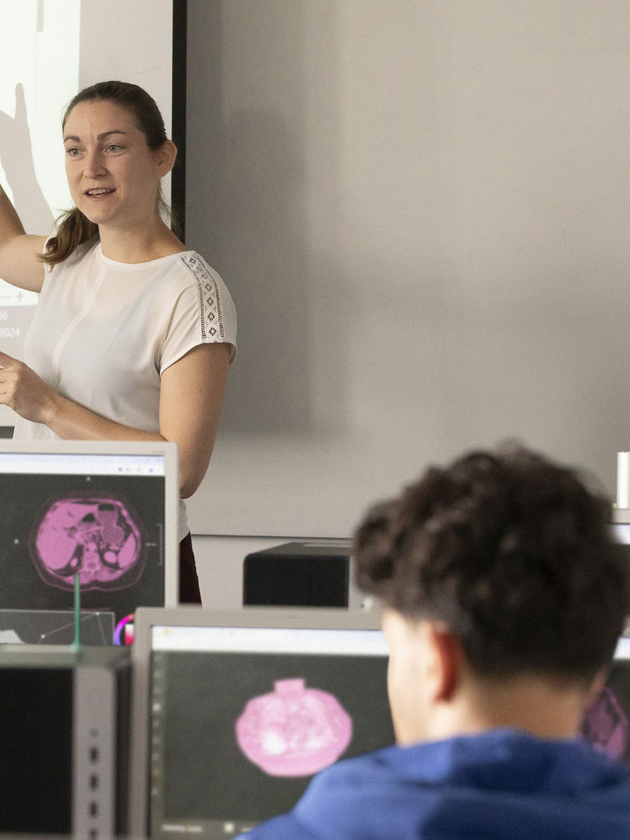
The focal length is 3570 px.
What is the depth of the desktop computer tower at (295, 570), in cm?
584.4
